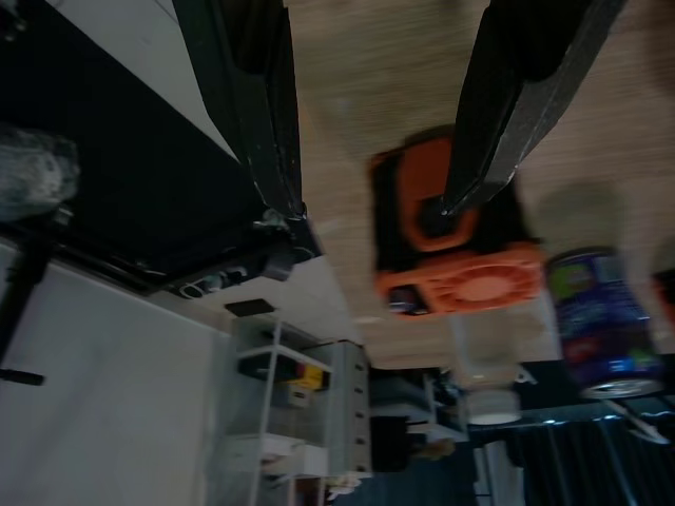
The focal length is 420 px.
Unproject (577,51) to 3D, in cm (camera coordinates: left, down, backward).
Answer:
(-3.6, -3.2, -6.2)

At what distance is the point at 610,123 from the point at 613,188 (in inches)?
2.07

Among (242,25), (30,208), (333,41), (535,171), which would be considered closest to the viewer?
(242,25)

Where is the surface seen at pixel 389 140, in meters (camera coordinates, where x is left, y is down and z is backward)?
(-0.025, -0.058, -0.201)

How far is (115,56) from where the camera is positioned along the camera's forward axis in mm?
819

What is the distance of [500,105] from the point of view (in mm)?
71

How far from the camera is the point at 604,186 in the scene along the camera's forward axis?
22.6 centimetres

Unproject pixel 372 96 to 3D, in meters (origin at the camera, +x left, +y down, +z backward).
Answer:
(-0.015, -0.070, -0.176)

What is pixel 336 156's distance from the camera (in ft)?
0.70

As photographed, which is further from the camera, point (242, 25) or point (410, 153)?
point (410, 153)

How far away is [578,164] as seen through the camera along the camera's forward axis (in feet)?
0.69

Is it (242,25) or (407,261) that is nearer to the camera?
(242,25)

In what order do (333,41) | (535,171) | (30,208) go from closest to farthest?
(333,41) → (535,171) → (30,208)

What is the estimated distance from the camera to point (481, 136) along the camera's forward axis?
0.08 meters

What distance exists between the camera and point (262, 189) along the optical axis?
88 mm

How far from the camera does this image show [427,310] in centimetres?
17.8

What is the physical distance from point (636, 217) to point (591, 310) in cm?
6.2

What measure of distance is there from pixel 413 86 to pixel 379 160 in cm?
4.6

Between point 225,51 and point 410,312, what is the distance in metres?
0.14

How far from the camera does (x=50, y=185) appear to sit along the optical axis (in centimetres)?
100.6

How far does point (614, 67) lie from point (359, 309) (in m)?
0.27

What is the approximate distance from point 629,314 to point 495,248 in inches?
6.28

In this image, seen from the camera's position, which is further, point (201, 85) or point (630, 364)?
point (630, 364)
